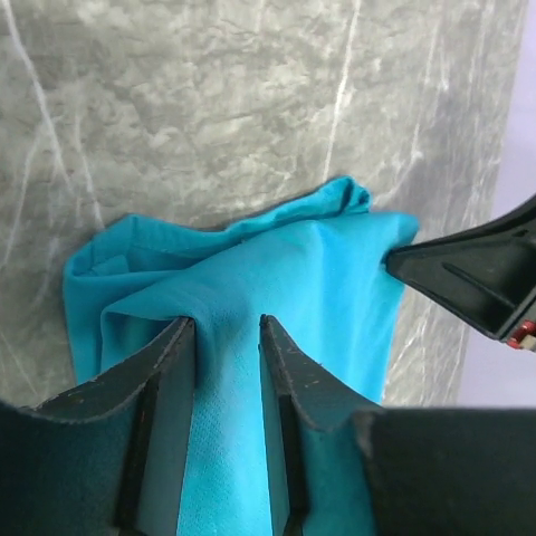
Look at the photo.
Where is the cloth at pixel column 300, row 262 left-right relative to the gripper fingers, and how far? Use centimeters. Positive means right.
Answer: 3.1
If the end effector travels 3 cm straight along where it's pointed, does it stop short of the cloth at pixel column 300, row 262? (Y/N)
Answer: Y
